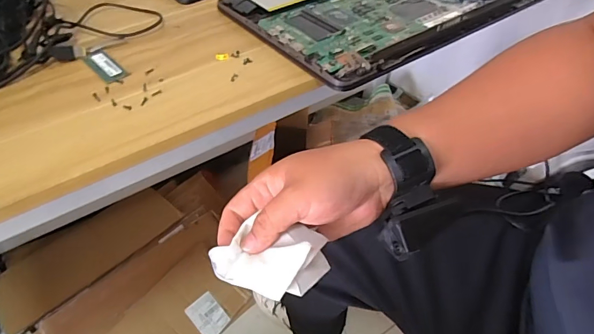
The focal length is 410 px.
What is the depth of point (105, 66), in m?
0.469
